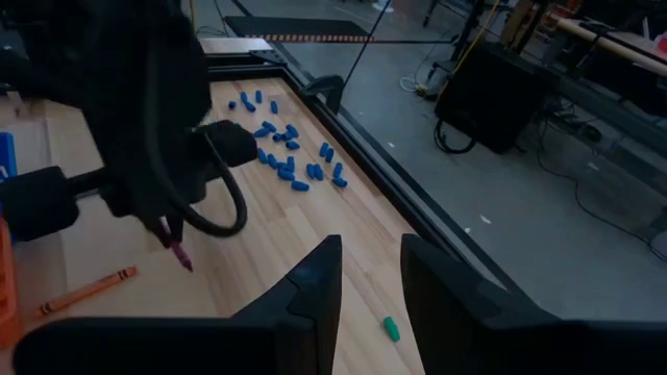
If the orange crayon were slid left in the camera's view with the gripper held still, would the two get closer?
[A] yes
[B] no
B
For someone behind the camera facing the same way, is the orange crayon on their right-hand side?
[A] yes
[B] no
B
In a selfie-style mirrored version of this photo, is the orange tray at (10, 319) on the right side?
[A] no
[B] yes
B
